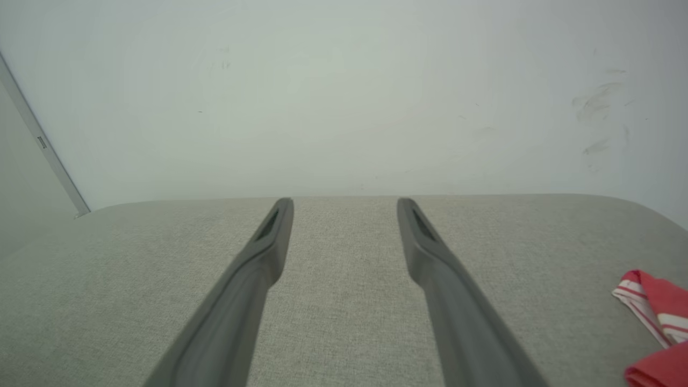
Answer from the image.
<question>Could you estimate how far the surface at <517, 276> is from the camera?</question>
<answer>25.8 centimeters.</answer>
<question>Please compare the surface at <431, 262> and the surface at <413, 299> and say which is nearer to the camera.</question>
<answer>The surface at <431, 262>.</answer>
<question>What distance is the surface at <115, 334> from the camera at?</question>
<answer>25.0 centimeters.</answer>
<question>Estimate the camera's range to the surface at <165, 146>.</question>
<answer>70.0 centimeters.</answer>
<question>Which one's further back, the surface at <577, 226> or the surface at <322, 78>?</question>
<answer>The surface at <322, 78>.</answer>
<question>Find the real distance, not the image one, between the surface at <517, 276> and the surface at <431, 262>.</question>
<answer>24.4 centimeters.</answer>
